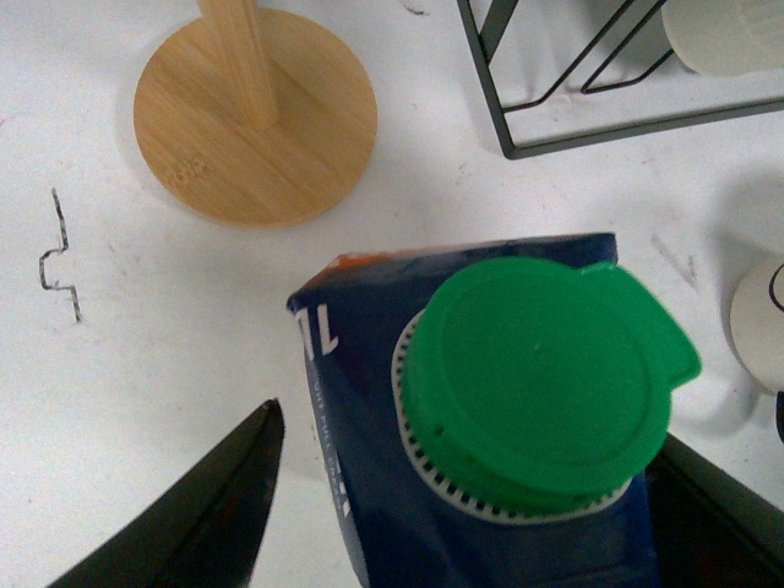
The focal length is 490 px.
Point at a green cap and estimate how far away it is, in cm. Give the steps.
Pixel: (543, 368)
Edges: (421, 318), (663, 441)
Span in pixels = sqrt((663 - 421)**2 + (441 - 318)**2) = 271 px
True span ~ 3.2 cm
Depth = focal length * true span / span in pixels = 490 * 3.2 / 271 = 5.8 cm
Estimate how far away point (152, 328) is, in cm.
24.2
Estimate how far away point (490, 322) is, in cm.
6.1
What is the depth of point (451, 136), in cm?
28.0
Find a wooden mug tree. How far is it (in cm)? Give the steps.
Pixel: (254, 107)
Edges: (141, 76), (368, 157)
Span in pixels = sqrt((368 - 141)**2 + (157 - 76)**2) = 241 px
True span ~ 12.4 cm
Depth = focal length * true span / span in pixels = 490 * 12.4 / 241 = 25.2 cm
